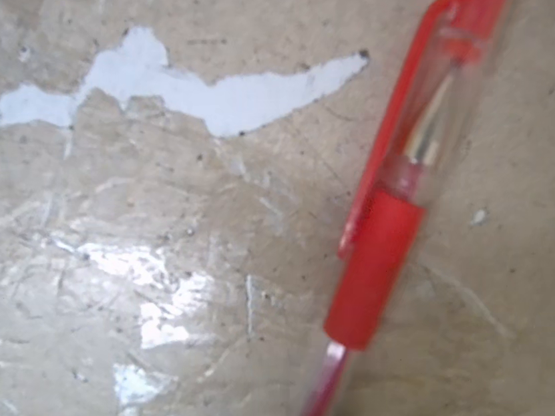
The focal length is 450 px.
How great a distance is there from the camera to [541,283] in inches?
3.53

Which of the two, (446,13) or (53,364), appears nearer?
(446,13)

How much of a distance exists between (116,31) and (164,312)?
0.174ft

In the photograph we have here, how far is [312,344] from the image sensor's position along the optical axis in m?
0.097

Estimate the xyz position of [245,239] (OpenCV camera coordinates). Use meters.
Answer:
(-0.006, 0.006, 0.094)

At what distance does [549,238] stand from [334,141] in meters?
0.048

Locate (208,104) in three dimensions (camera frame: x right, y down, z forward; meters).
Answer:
(-0.013, -0.018, 0.090)

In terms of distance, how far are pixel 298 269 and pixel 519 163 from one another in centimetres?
4.9

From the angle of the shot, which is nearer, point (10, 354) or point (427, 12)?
point (427, 12)

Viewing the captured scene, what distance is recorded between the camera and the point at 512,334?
9.2cm

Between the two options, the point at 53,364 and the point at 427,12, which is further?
the point at 53,364

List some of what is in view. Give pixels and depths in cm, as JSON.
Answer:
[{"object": "red pen", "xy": [374, 264], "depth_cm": 8.6}]

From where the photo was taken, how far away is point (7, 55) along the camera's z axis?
92 millimetres

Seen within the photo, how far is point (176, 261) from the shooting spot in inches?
3.81

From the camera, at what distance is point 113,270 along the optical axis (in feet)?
0.323

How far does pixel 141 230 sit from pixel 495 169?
0.073 meters

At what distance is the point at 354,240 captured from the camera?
9.1cm

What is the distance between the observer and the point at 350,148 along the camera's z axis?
0.089 meters
